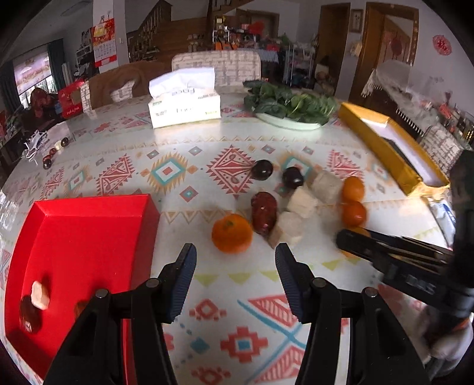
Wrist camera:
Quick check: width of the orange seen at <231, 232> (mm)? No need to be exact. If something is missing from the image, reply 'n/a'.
36 millimetres.
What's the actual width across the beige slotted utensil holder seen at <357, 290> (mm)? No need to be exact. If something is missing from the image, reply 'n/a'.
n/a
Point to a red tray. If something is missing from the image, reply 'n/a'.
<89, 225>
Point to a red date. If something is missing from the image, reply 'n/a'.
<263, 212>
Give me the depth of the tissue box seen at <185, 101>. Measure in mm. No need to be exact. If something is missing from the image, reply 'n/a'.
295 millimetres.
